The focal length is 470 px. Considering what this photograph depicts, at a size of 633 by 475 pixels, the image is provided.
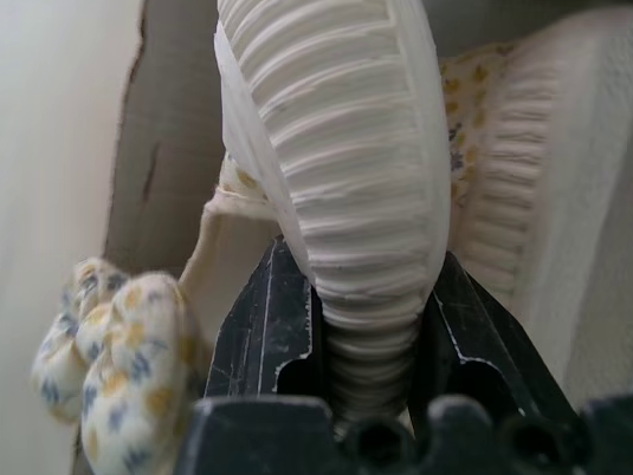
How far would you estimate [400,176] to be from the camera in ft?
0.198

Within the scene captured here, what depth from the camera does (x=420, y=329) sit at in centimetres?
6.9

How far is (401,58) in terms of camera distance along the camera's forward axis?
6.1cm

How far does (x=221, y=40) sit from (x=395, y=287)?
45 millimetres

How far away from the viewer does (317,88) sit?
0.204 feet

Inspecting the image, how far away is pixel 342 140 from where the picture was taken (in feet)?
0.200

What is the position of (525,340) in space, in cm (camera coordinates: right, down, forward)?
(2.9, 1.4, 6.5)

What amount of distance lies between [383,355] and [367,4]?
49mm

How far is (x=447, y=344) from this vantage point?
0.204ft

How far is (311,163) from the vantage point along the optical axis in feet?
0.204

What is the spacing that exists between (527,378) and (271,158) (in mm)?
45

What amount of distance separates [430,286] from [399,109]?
25 mm

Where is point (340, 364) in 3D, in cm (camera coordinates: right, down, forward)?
(0.4, 1.9, 6.9)

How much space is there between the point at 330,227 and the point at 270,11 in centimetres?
3.2

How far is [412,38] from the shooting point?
6.3cm

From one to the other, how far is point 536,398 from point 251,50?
0.060 metres

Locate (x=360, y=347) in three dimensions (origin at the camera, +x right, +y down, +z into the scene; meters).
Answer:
(0.006, 0.016, 0.067)

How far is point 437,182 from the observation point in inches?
2.45
